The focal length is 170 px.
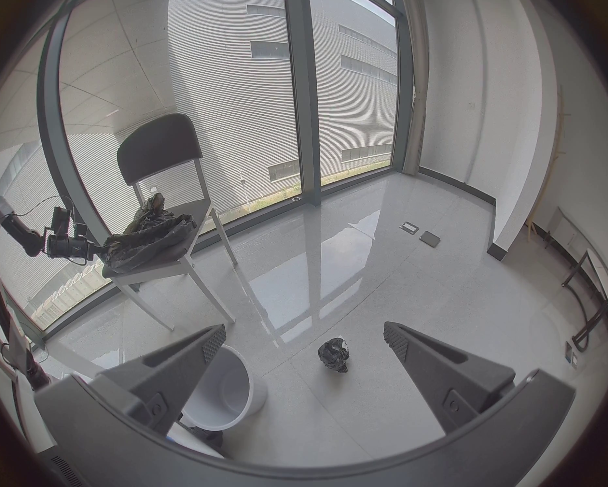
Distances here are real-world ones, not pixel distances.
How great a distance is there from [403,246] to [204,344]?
1.121 meters

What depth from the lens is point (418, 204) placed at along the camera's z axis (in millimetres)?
1351

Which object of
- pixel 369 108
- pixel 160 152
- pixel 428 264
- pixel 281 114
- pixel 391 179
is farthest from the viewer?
pixel 391 179

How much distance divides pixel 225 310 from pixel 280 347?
0.261 m

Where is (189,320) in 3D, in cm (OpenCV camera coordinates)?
(-55.5, 37.1, 67.4)

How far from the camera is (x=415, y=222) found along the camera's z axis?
113.9 cm

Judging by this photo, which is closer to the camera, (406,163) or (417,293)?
(417,293)

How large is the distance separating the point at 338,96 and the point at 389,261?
1354 millimetres

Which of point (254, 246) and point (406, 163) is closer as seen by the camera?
point (254, 246)

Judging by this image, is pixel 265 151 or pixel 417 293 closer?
pixel 417 293

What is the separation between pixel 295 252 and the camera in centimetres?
98.5

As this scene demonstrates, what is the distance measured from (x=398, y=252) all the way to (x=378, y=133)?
148.5 centimetres

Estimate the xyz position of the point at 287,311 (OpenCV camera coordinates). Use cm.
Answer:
(-7.2, 30.0, 71.4)

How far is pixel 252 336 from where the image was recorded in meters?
0.628

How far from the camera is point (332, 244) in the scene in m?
1.020

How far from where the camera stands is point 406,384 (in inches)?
17.13

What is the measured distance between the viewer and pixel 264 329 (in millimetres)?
654

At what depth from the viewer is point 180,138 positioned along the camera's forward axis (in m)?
0.481

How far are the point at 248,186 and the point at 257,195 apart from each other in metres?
0.104

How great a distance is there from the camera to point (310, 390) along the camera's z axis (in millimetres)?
469

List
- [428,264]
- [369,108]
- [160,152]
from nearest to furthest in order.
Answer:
1. [160,152]
2. [428,264]
3. [369,108]

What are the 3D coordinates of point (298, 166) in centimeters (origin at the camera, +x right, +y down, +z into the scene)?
(-4.3, -61.9, 128.5)

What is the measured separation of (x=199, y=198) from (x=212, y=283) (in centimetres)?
54.5
